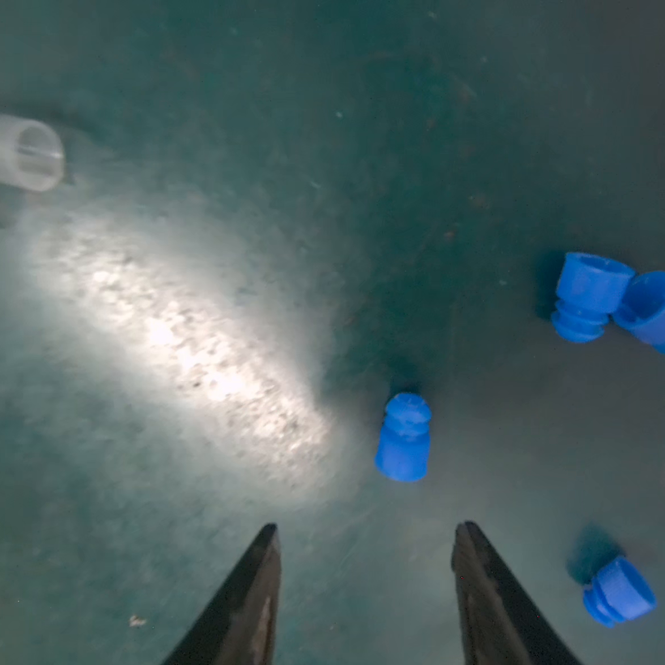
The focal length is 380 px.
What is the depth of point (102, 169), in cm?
10.2
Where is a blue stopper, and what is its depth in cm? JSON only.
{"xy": [404, 435], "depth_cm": 11.1}
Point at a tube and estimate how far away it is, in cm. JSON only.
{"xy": [7, 149], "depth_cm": 9.9}
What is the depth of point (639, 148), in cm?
10.0
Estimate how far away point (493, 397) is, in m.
0.121
